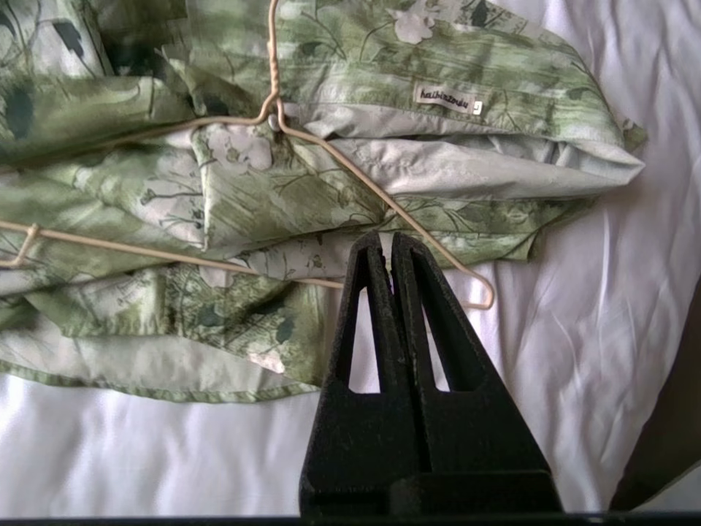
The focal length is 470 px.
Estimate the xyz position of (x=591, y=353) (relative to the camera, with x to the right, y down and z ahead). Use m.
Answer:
(0.220, 0.083, 0.424)

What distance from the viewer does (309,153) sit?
33.4 centimetres

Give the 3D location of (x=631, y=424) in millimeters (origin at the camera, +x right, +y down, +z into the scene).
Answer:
(275, 158, 451)

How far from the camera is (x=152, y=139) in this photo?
0.31 m

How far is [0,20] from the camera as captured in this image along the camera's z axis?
0.933ft

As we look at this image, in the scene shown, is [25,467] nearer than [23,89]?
No

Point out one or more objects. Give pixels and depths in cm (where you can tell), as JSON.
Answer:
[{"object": "hanger", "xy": [372, 186]}, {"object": "shirt", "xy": [104, 329], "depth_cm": 32.9}]

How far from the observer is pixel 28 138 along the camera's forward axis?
28.0 centimetres

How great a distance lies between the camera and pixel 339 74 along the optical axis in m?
0.34

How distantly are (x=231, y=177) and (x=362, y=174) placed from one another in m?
0.10

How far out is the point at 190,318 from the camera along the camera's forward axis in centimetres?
34.5

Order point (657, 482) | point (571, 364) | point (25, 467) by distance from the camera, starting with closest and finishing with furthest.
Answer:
point (25, 467) → point (571, 364) → point (657, 482)

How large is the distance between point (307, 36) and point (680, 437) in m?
1.09

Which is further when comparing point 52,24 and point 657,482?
point 657,482

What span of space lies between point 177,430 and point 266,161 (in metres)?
0.21

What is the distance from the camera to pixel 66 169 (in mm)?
299

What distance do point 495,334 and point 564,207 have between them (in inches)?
4.72

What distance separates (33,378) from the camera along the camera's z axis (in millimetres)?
329
